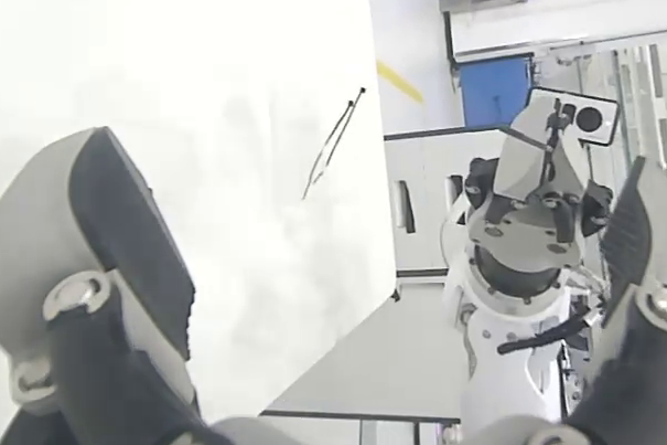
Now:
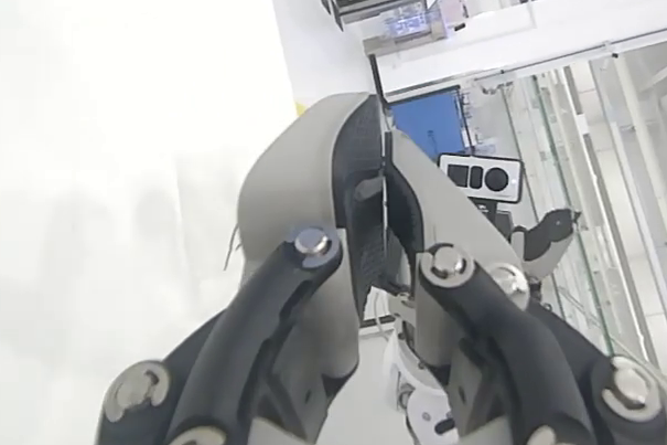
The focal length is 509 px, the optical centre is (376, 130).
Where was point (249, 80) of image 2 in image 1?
[334, 23]
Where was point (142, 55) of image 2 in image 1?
out of view
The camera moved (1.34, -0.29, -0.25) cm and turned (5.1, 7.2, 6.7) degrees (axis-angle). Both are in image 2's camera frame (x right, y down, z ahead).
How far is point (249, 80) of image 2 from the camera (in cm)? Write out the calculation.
Same point in image 1: (334, 23)
Lens distortion: small
Without the rotation = (334, 23) rotated by (-5.1, -7.2, -6.7) degrees = (260, 77)
Disparity in x = 260 - 249 = 11 px
Pixels from centre = 260 - 376 = -116 px
Depth = (focal length * move right - pixels from centre * move ahead) / disparity = (509 * 1.34 - (-116) * (-0.25)) / 11 = (682.06 - 29) / 11 = 653.06 / 11 = 59.4 cm
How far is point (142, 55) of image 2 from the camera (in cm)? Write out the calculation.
Same point in image 1: out of view, so can't triangulate
Depth by eye ≈ 37.4 cm
